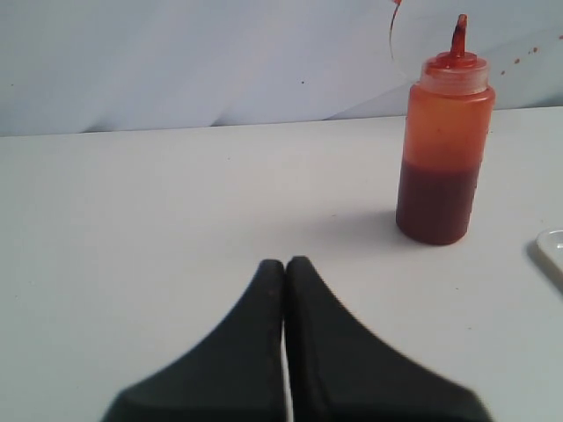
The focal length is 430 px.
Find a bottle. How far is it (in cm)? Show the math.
Pixel: (452, 97)
Opposite edges: (406, 121), (485, 137)
Size in pixels = sqrt((485 - 406)^2 + (137 - 121)^2) = 81 px
Real size ≈ 6.8 cm
Depth = focal length * real size / size in pixels = 430 * 6.8 / 81 = 36.1 cm
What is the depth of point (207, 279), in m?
0.402
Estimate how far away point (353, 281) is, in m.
0.390
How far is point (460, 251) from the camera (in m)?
0.420
